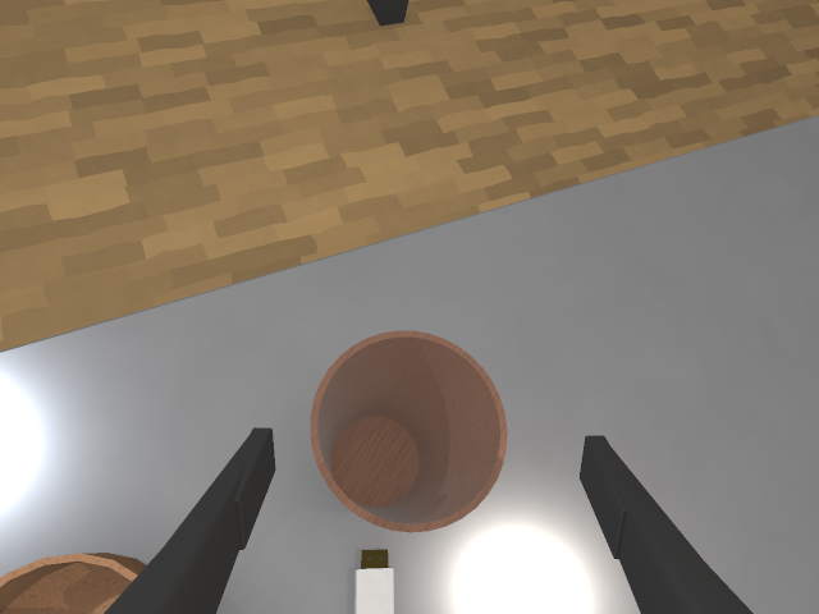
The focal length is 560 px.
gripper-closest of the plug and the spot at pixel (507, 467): plug
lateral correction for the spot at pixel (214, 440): left
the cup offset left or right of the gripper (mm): left: 9
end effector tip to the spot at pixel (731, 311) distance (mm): 324
